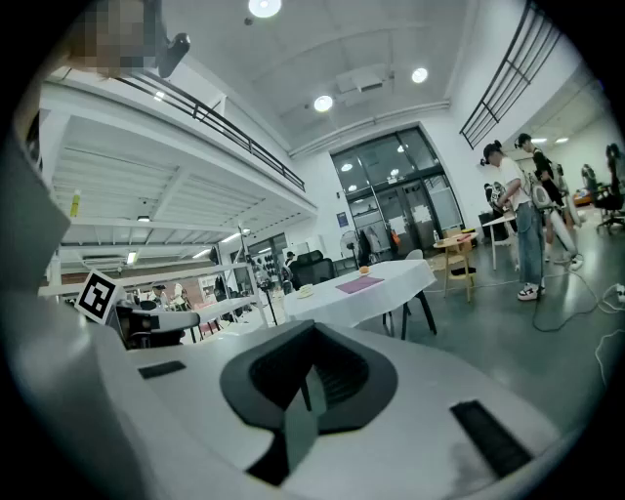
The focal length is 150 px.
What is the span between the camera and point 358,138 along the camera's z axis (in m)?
4.252

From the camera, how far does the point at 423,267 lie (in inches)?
39.82

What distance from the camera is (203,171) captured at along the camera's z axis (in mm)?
1540

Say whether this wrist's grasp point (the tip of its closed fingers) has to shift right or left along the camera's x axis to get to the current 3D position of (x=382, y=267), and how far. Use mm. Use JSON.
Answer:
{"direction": "right", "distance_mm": 692}

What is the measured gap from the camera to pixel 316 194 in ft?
16.145

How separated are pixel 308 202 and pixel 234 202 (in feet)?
6.895

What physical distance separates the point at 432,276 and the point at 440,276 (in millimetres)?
2017

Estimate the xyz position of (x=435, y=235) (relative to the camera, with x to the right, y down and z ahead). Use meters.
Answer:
(1.703, -0.116, 1.697)

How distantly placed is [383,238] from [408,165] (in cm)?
267.0

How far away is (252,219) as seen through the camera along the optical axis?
422.7 cm

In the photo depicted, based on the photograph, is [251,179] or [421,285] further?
[251,179]

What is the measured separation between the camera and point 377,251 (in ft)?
13.686

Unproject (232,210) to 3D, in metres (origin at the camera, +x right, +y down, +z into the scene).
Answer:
(-1.967, -0.833, 3.317)

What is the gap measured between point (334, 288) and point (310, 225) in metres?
4.009

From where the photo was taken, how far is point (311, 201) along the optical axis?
4428 millimetres

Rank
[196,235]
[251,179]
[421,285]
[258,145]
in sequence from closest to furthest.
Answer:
[421,285], [196,235], [251,179], [258,145]

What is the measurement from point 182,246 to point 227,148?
4.652 ft

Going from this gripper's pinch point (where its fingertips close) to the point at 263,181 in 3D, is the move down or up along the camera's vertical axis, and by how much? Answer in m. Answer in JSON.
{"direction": "up", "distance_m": 1.167}

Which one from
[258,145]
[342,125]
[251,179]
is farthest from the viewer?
[342,125]

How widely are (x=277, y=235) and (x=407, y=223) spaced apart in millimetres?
4508

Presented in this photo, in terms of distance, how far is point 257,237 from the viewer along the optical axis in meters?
5.567

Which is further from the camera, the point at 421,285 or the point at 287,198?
the point at 287,198

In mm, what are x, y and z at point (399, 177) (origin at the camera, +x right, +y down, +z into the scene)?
(2858, -2197, 4160)

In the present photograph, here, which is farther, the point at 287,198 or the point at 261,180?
the point at 287,198

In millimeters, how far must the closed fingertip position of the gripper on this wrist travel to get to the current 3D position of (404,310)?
1507

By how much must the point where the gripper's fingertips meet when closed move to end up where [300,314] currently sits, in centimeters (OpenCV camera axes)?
(-6.4, 35.1, 68.1)

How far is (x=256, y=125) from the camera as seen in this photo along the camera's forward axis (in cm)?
325.2
